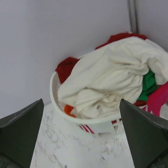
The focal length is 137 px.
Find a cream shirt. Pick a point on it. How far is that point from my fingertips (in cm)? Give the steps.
Where the fingertips would meet: at (80, 103), depth ≈ 14.9 cm
Cream shirt: at (118, 77), depth ≈ 32.2 cm
Forward = object depth − fingertip depth = 32.2 − 14.9 = 17.3 cm
Right of the fingertips ≈ 8.6 cm
Down from the fingertips ≈ -3.8 cm
Straight-line distance = √(forward² + right² + down²) = √(17.3² + 8.6² + (-3.8)²) = 19.7 cm
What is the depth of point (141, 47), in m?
0.34
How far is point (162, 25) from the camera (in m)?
0.41
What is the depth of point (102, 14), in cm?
50.1
